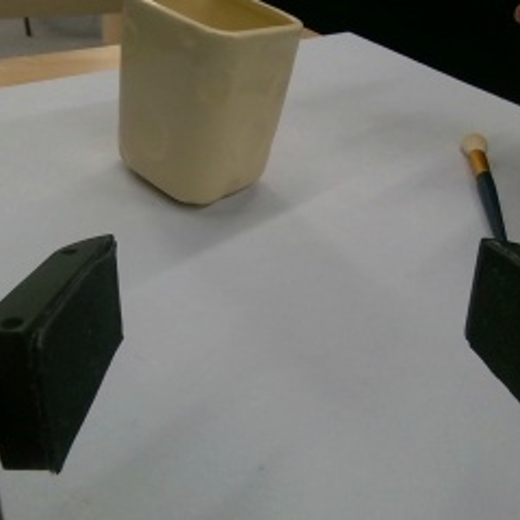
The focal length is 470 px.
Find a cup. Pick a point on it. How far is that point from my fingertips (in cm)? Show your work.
Where the fingertips would meet: at (289, 268), depth ≈ 11.2 cm
Cup: at (206, 98), depth ≈ 25.0 cm
Forward = object depth - fingertip depth = 25.0 - 11.2 = 13.8 cm
Right of the fingertips ≈ -3.1 cm
Down from the fingertips ≈ -8.8 cm
Straight-line distance = √(forward² + right² + down²) = √(13.8² + (-3.1)² + (-8.8)²) = 16.7 cm
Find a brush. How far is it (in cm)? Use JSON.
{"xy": [488, 183], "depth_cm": 39.9}
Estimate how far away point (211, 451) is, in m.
0.187
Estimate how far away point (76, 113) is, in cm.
37.0
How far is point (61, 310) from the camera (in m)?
0.073
